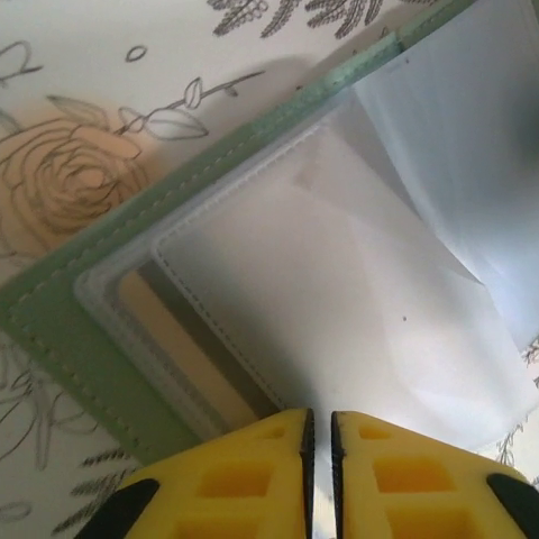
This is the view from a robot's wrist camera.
The left/right displacement of the tan card at (182,348) relative to the tool tip is 3 cm to the left.
The tan card at (182,348) has a depth from the camera of 9 cm.
